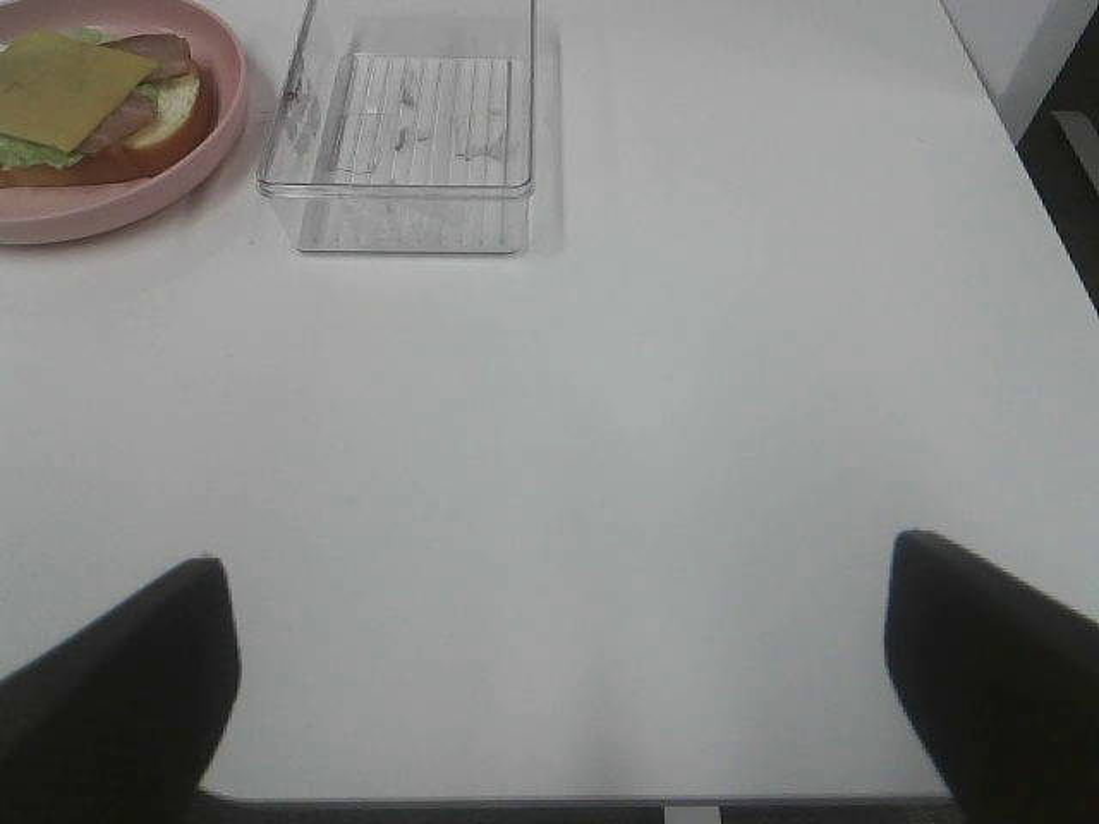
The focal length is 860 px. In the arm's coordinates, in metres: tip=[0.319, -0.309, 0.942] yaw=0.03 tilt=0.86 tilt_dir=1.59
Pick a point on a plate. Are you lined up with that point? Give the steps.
Plate: at (36, 215)
Where the gripper would land, going straight down: (526, 756)
Error right in the image ≈ -0.239 m
Error up in the image ≈ 0.245 m
Image right, in the arm's axes = (cos(yaw), sin(yaw)) = (cos(0.03), sin(0.03)) = (1.000, 0.030)
Image up, in the arm's axes = (-sin(yaw), cos(yaw)) = (-0.030, 1.000)
Move = error right × image right + error up × image up = -0.239 × (1.000, 0.030) + 0.245 × (-0.030, 1.000) = (-0.246, 0.238) m
Target = tip + move = (0.319, -0.309) + (-0.246, 0.238) = (0.073, -0.071) m
Distance to move = √((-0.246)² + 0.238²) = 0.342 m
Lined up (within 0.02 m)? 0.342 ≥ 0.02, so no
